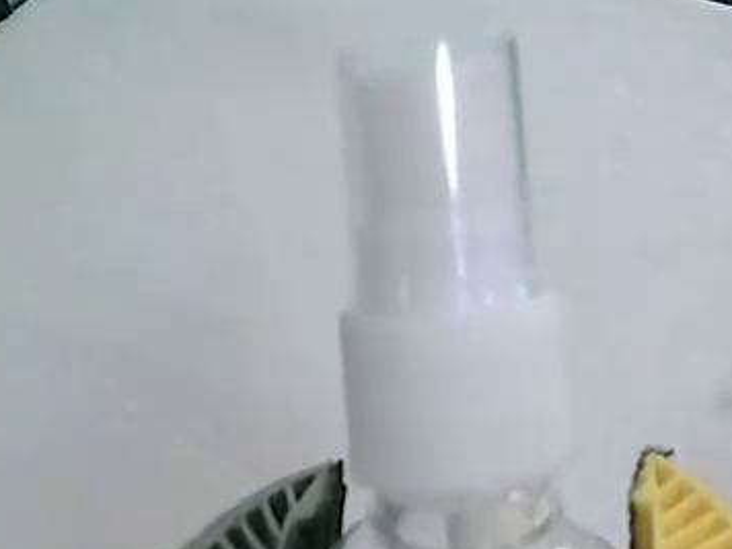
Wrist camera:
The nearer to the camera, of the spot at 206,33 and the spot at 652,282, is the spot at 652,282.
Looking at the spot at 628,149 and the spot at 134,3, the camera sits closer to the spot at 628,149.
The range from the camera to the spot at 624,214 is 0.37 meters.
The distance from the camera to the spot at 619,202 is 0.37 meters.
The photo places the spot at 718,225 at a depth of 0.36 meters.
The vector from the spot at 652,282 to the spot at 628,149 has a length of 0.08 meters.
